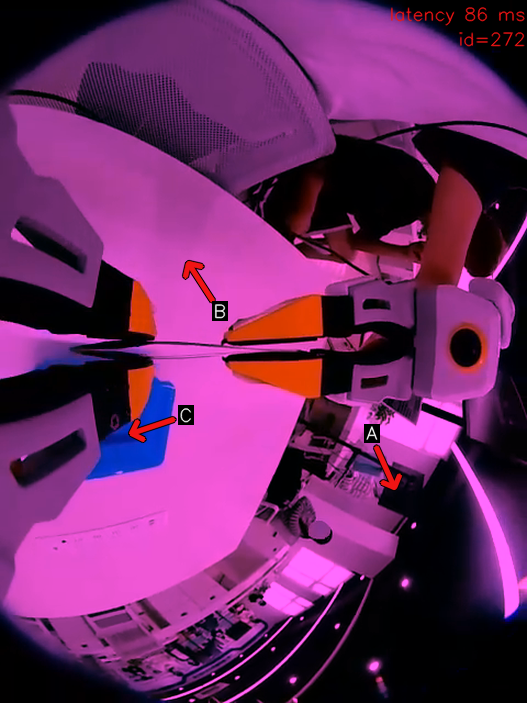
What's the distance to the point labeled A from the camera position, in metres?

roughly 1.338m

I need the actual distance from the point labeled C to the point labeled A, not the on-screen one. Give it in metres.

roughly 1.867m

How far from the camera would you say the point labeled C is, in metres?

roughly 0.268m

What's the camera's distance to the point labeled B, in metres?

roughly 0.264m

